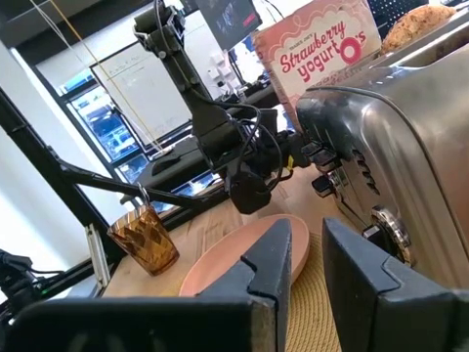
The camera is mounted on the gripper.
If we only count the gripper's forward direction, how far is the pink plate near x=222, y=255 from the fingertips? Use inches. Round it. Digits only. 12
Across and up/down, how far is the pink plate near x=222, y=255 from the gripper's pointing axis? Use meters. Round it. 0.09 to the left; 0.22 down
